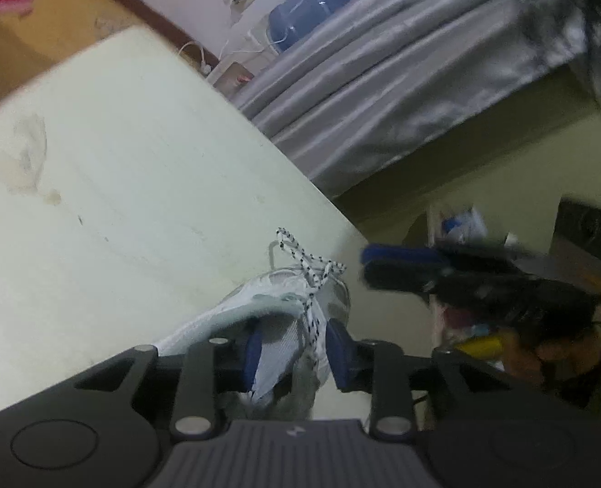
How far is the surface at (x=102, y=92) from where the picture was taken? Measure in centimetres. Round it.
22 centimetres
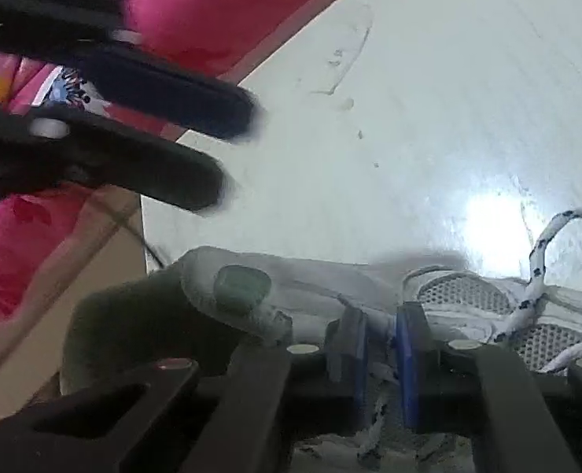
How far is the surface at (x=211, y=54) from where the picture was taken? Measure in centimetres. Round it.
81 centimetres
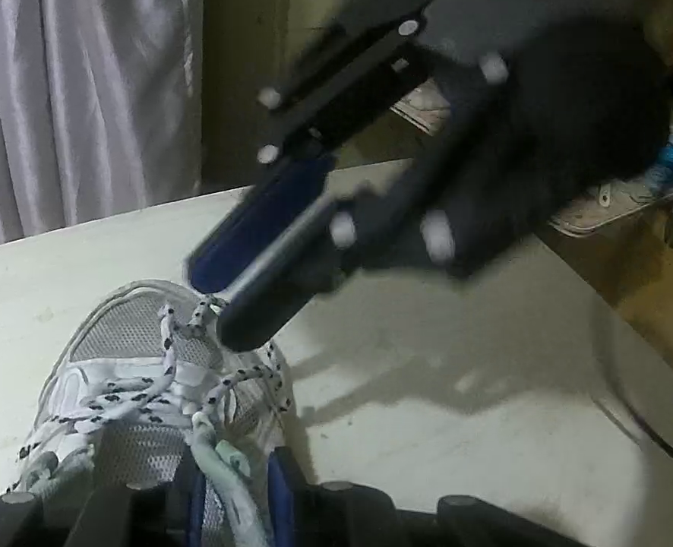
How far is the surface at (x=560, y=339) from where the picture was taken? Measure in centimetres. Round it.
34 centimetres
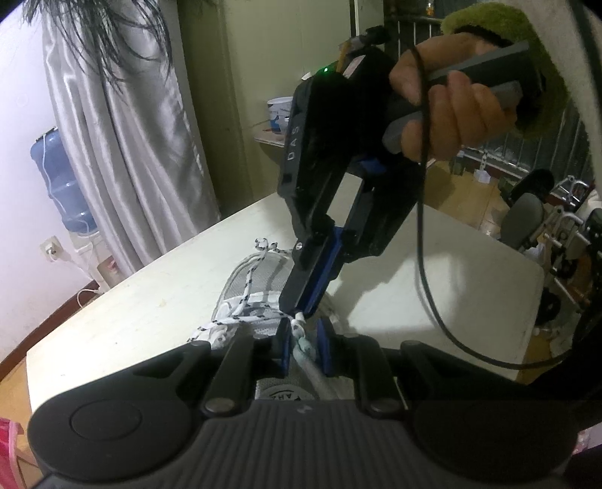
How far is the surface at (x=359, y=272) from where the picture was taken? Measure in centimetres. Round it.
28 centimetres
